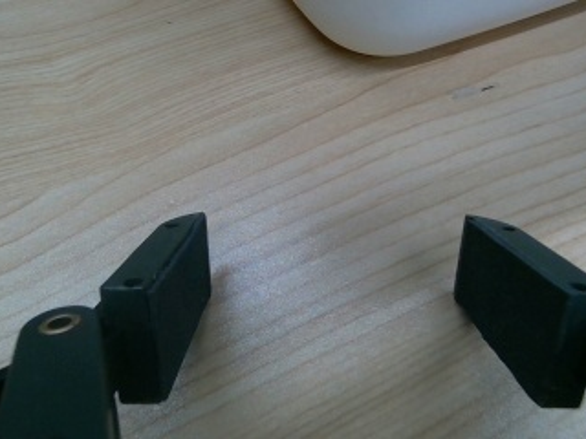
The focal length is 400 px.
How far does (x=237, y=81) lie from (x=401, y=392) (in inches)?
4.52

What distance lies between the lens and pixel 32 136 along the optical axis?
13.2 cm

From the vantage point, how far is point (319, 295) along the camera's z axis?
10.6 centimetres

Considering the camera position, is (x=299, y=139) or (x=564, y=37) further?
(x=564, y=37)

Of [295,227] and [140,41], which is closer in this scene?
[295,227]

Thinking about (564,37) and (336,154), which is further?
(564,37)

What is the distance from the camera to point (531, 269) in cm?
6.5

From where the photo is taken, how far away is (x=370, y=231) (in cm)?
11.5

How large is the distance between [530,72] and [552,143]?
0.035m

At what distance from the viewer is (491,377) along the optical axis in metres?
0.095

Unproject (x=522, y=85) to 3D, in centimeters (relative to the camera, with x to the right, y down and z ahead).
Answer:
(8.4, -4.9, 14.4)

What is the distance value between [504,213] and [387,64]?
0.232 feet

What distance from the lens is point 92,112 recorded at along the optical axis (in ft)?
0.451

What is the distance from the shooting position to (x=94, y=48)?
15.4 cm

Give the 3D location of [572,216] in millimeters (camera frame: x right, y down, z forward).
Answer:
(83, -1, 117)

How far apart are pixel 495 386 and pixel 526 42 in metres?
0.134

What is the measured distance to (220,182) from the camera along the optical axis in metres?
0.124
